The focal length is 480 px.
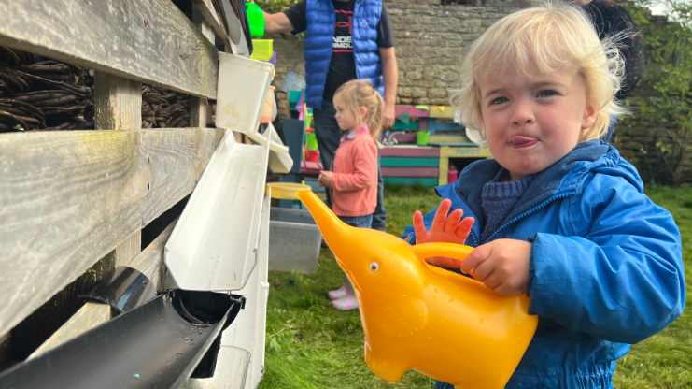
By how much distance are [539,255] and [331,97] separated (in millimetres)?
2731

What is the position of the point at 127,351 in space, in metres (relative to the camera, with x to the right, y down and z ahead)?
(-0.32, 0.23, 0.71)

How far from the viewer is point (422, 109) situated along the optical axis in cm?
801

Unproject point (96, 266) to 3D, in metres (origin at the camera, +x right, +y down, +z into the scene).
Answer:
(-0.51, 0.15, 0.98)

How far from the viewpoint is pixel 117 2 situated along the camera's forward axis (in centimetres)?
84

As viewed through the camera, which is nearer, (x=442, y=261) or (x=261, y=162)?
(x=442, y=261)

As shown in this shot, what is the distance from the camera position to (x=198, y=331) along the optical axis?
950mm

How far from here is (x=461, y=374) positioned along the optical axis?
0.88 meters

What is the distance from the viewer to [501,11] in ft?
30.2

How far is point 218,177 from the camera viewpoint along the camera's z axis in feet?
6.81

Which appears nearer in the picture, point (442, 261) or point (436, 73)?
point (442, 261)

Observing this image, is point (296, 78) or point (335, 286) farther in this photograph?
point (296, 78)

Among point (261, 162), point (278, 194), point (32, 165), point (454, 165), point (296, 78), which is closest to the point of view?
point (32, 165)

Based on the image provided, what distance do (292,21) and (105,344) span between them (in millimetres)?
3243

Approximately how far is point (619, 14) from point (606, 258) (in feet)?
6.68

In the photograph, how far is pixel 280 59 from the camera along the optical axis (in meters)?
8.11

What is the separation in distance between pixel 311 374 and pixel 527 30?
5.11 ft

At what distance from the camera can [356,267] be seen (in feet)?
2.99

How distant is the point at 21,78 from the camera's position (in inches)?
42.1

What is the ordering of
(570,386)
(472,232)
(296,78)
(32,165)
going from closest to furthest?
(32,165)
(570,386)
(472,232)
(296,78)

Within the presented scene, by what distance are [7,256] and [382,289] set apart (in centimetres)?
58

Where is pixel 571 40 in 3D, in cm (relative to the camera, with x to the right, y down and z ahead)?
(49, -34, 105)

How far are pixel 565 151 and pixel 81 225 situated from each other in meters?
0.96
